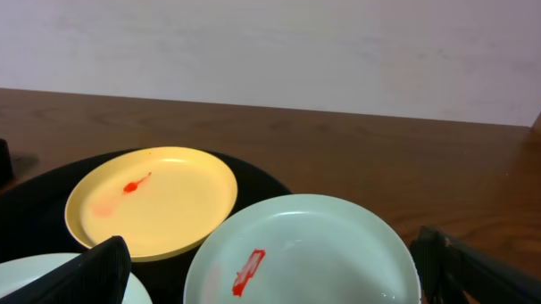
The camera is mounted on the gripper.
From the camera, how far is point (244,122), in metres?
0.541 m.

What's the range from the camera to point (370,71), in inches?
22.1 in.

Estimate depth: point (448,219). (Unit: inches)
14.0 in.

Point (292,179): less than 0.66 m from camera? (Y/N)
Y.

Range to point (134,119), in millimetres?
521 mm.

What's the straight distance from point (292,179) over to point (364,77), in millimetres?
292 mm.

